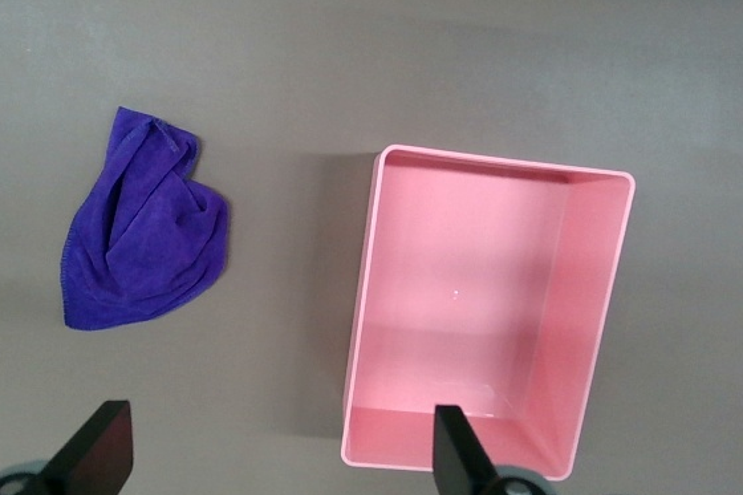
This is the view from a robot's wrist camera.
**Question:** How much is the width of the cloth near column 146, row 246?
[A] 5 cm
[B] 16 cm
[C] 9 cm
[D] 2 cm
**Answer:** [B]

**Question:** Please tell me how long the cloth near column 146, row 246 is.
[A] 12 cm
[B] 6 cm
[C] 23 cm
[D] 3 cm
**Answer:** [C]

